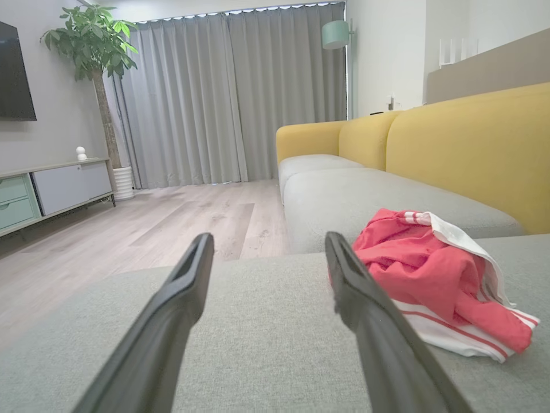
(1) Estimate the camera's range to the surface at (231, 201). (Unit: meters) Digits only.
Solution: 2.652
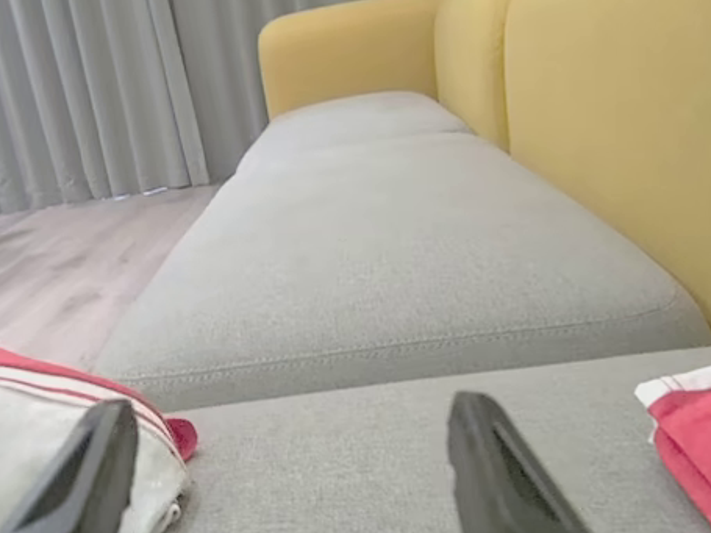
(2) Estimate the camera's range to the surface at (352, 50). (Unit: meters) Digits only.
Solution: 2.783
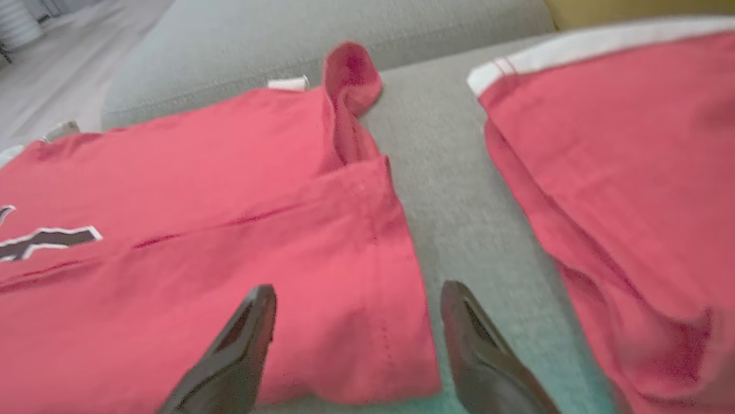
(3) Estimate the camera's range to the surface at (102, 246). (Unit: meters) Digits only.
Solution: 0.164
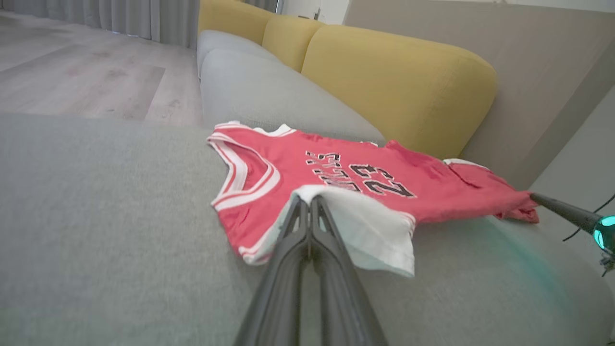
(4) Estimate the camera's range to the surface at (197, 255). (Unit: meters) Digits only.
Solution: 0.175
